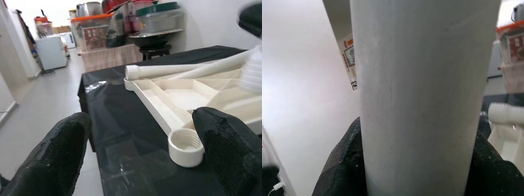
The scene depth at the spot at 113,95 is 21.2 inches.
The scene depth at the socket at 185,146 is 10.9 inches.
The scene depth at the spot at 168,103 is 15.9 inches.
The scene depth at the spot at 93,97 is 21.5 inches.
The scene depth at the spot at 120,96 is 20.7 inches.
